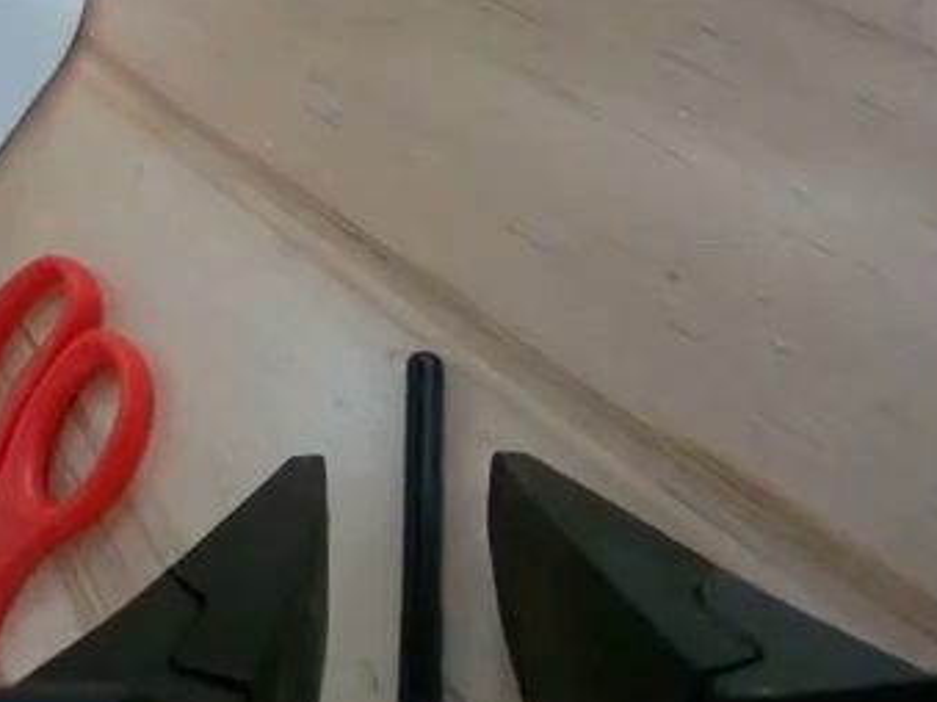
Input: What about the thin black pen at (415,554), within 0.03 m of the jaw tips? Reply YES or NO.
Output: YES
